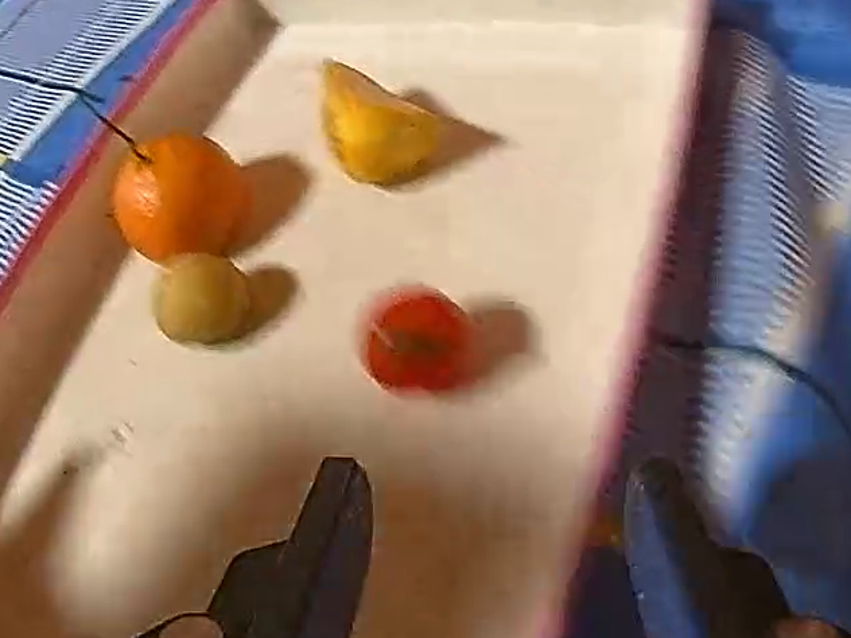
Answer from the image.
Prompt: If a vertical line swept across the image from left to right, which would it hit last: the small brown fruit seen at (202, 299) or the red tomato seen at (418, 339)?
A: the small brown fruit B: the red tomato
Response: B

Prompt: For a person standing opposite the camera and facing it, which side of the small brown fruit seen at (202, 299) is the red tomato seen at (418, 339) on from their point of view, right or left?
A: left B: right
Response: A

